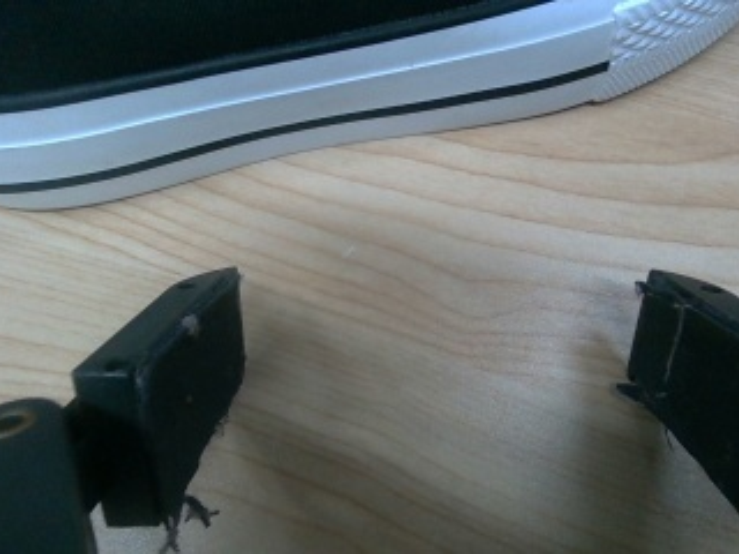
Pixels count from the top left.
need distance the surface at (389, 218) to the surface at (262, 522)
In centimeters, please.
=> Roughly 6.9 centimeters in a straight line.
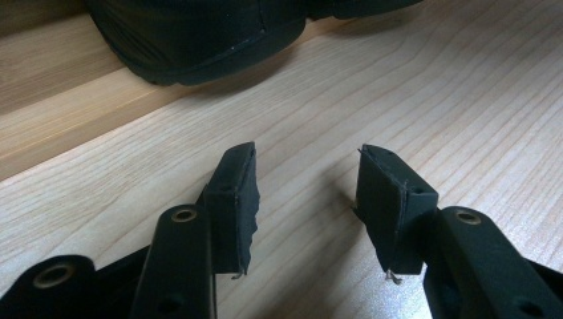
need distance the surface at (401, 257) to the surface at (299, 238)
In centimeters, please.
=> Roughly 3.9 centimeters in a straight line.
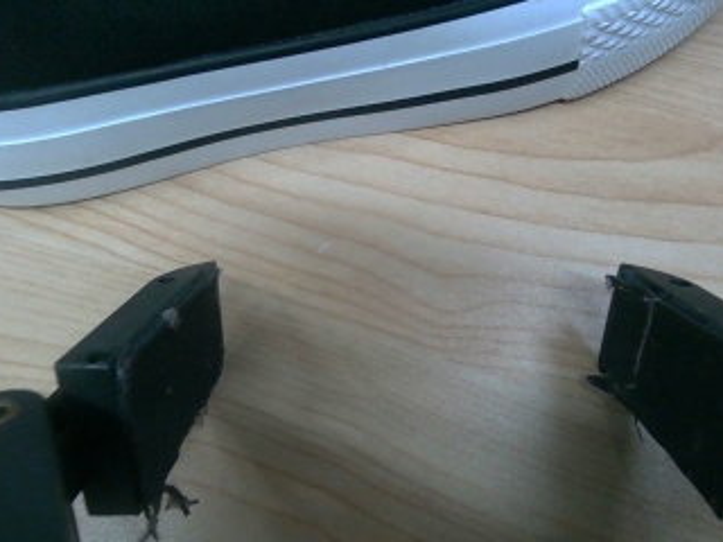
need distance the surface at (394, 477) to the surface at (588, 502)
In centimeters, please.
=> Roughly 3.6 centimeters in a straight line.
